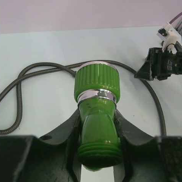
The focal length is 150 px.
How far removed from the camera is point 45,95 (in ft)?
1.495

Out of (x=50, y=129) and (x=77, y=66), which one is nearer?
(x=50, y=129)

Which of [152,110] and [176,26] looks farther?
[176,26]

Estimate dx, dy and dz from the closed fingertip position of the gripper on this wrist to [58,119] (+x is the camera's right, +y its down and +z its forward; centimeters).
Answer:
(-9.8, 6.2, 27.0)

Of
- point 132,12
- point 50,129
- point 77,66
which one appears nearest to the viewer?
point 50,129

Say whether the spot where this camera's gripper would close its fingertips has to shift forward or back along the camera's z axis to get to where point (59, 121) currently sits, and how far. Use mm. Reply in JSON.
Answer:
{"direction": "forward", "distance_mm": 268}

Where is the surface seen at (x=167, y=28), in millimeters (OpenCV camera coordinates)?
(225, -184, 419)

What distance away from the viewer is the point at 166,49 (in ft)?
1.390

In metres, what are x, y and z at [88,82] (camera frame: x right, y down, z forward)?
(-0.002, -0.006, 0.108)

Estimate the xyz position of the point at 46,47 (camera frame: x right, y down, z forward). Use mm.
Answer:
(-166, -164, 570)

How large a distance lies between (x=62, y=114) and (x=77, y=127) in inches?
13.63

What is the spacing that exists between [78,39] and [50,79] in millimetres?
238

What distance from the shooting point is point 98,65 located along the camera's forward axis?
11.5cm

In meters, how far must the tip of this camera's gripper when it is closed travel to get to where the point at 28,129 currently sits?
0.307

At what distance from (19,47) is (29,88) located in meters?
0.187

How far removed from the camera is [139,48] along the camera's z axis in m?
0.667

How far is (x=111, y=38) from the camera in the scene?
66.8 cm

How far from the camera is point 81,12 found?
1.987 ft

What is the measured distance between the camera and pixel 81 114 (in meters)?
0.106

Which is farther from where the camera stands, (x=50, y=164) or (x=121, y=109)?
(x=121, y=109)

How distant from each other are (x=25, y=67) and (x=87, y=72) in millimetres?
447

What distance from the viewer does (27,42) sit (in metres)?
0.566

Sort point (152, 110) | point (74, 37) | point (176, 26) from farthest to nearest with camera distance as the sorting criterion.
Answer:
point (176, 26) > point (74, 37) > point (152, 110)

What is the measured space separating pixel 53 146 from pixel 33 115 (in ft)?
1.360

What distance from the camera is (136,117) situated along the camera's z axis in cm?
46.6

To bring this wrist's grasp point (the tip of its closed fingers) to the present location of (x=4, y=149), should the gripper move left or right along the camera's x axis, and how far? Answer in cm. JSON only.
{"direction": "left", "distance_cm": 2.6}

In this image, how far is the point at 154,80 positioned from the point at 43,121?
0.428 m
